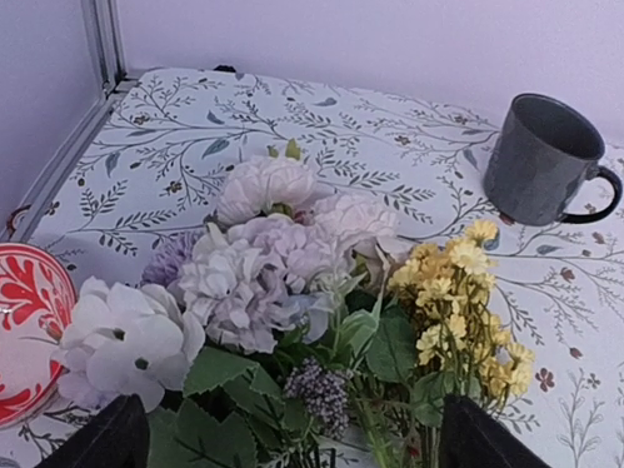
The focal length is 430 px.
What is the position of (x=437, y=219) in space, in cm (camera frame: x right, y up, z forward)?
(10.3, 1.1, 34.3)

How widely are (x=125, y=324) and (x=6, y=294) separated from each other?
0.484 ft

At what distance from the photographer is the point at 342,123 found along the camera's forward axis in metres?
0.41

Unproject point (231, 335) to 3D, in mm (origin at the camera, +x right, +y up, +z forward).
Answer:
(-27, -36, 143)

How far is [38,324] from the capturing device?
0.730 ft

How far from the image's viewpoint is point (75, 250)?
28.2cm

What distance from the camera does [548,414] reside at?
0.783ft

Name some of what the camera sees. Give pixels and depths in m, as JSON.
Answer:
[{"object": "mug", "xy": [545, 159], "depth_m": 0.289}, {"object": "flowers", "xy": [309, 273], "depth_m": 0.168}]

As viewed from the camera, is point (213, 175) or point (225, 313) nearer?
point (225, 313)

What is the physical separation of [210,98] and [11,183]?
8.77 inches

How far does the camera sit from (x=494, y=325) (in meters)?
0.24

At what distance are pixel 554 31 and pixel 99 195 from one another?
1.633 feet

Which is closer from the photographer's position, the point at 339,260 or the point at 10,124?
the point at 339,260

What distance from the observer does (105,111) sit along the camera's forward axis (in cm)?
41.4

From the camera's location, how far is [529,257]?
12.84 inches

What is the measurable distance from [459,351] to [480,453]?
0.15m

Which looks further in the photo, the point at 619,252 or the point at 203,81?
the point at 203,81

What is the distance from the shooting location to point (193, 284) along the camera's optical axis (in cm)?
14.8
